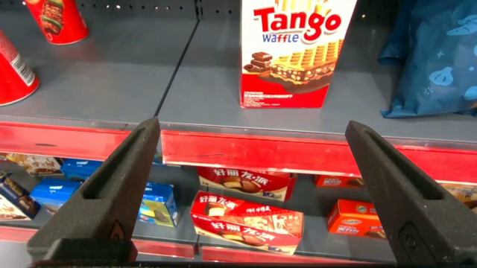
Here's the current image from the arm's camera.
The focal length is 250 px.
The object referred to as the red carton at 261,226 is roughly 23.6 centimetres long.
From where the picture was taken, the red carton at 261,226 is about 50.6 centimetres away.
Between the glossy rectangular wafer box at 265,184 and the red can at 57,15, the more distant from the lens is the glossy rectangular wafer box.
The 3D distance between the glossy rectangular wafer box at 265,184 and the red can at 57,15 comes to 53.6 centimetres.
